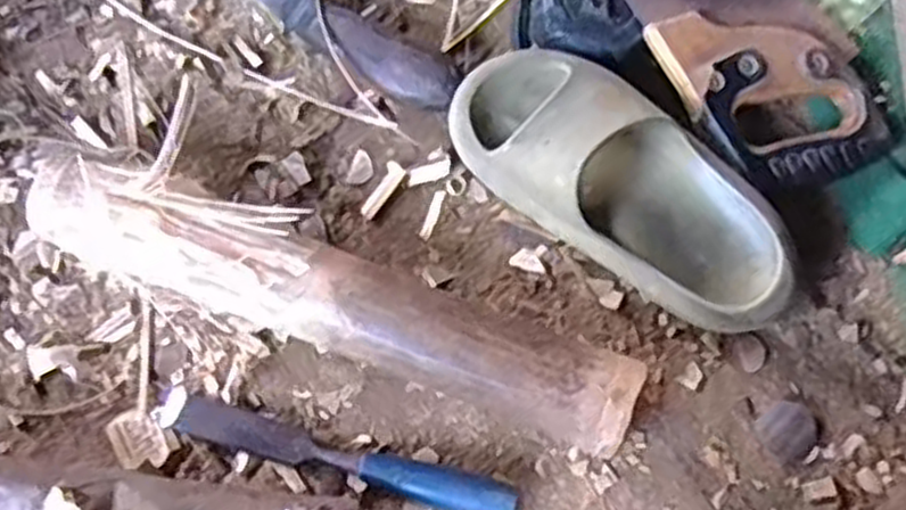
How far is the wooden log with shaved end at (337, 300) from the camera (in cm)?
57.7
